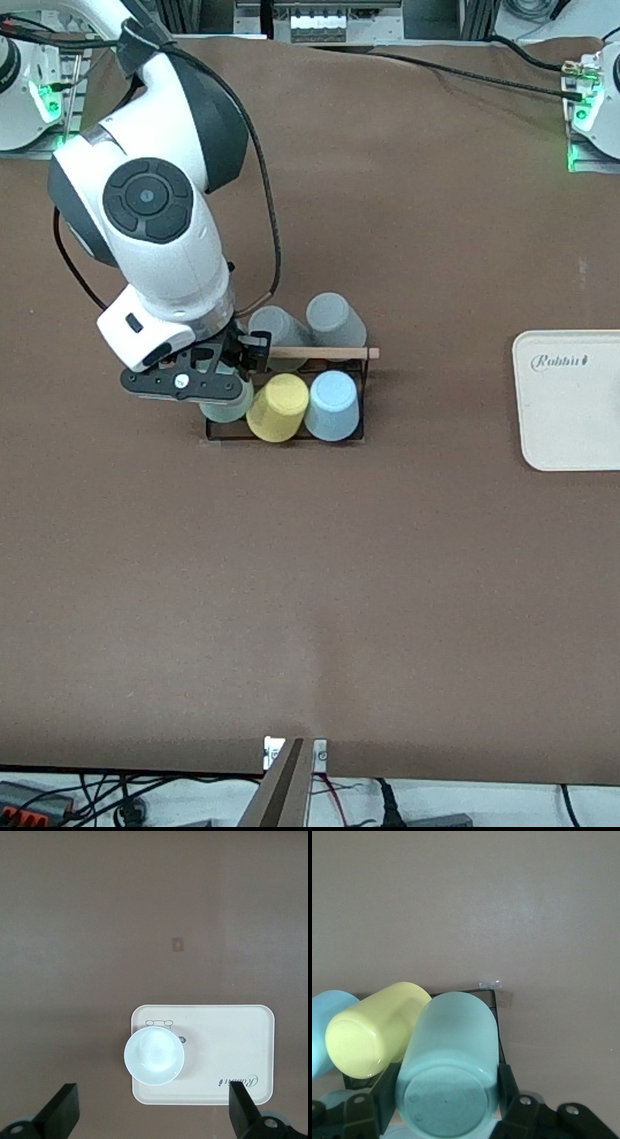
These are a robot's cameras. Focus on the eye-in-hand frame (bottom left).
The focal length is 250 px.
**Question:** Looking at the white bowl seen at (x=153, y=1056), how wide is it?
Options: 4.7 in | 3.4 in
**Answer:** 4.7 in

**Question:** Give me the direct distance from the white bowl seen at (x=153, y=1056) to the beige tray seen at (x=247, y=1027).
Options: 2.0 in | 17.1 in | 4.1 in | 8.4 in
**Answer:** 8.4 in

